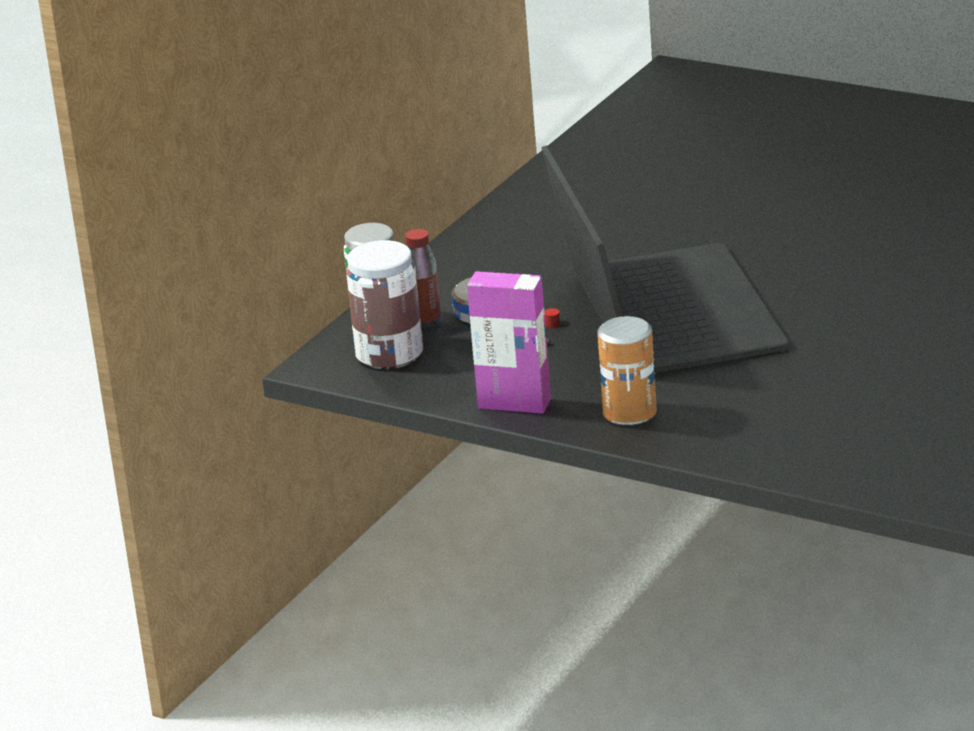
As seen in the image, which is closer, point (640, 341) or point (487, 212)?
point (640, 341)

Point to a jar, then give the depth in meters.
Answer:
(384,304), 3.838 meters

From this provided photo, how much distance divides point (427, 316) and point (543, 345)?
27.1cm

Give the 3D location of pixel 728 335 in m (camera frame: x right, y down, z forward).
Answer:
(0.309, -0.039, 3.873)

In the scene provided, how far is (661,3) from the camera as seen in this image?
467.1 centimetres

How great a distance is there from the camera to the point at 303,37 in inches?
168.69

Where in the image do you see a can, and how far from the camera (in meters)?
[627,371], 3.670 meters

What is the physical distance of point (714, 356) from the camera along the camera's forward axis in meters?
3.83

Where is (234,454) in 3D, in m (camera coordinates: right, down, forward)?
(-0.361, 0.127, 4.327)

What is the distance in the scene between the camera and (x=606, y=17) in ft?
21.16

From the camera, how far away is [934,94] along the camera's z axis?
177.13 inches

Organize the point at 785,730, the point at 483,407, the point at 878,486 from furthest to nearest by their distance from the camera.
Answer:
the point at 785,730
the point at 483,407
the point at 878,486

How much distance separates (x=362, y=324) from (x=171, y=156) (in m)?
0.40

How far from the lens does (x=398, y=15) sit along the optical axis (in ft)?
14.75

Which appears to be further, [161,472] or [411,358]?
[161,472]

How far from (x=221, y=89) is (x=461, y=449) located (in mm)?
974

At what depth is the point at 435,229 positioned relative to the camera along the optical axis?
15.452 ft

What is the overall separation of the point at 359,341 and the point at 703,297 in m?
0.46

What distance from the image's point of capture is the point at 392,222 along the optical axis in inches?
180.79
